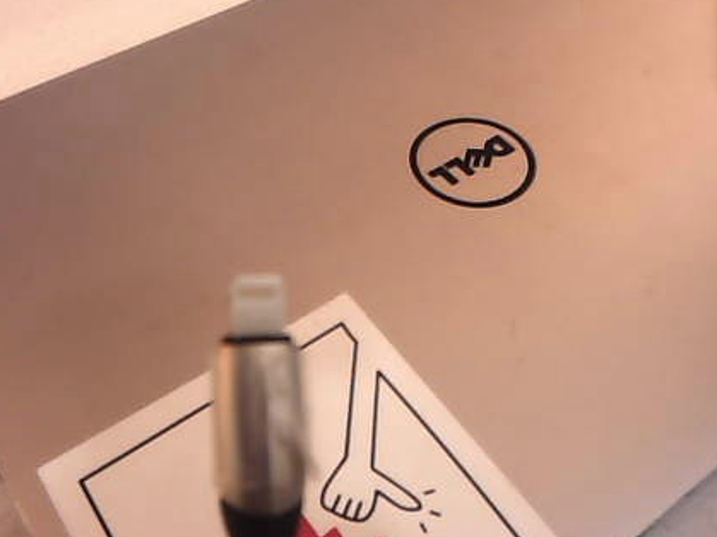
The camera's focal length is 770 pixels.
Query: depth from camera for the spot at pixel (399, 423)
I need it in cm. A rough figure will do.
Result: 19 cm
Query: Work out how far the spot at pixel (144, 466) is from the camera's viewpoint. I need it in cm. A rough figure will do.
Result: 19 cm
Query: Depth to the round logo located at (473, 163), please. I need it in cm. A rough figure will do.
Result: 25 cm
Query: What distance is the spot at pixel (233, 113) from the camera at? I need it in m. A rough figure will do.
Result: 0.26 m
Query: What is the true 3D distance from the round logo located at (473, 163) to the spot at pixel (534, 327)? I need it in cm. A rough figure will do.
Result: 6 cm
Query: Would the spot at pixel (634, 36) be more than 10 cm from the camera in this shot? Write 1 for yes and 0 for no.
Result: 1
